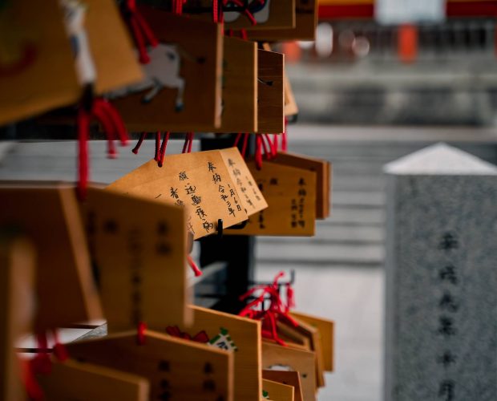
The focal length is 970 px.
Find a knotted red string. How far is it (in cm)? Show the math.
Location: (109, 131)
Edge pixels: (80, 197), (107, 102)
Span in the image = sqrt((107 - 80)^2 + (197 - 102)^2) = 99 px
Actual span: about 6.3 cm
Depth = focal length * actual span / span in the image = 970 * 6.3 / 99 = 61.7 cm
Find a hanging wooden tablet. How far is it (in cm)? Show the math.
Location: (138, 258)
Edge pixels: (115, 192), (159, 329)
Span in the image = sqrt((159 - 115)^2 + (329 - 192)^2) = 144 px
Actual span: about 8.9 cm
Depth = focal length * actual span / span in the image = 970 * 8.9 / 144 = 60.0 cm
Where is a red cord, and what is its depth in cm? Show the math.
Location: (163, 148)
Edge pixels: (159, 166), (167, 131)
Span in the image = sqrt((167 - 159)^2 + (166 - 131)^2) = 36 px
Actual span: about 2.9 cm
Depth = focal length * actual span / span in the image = 970 * 2.9 / 36 = 78.1 cm
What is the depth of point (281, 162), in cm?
116.1
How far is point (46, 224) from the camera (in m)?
0.586
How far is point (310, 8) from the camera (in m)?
1.030
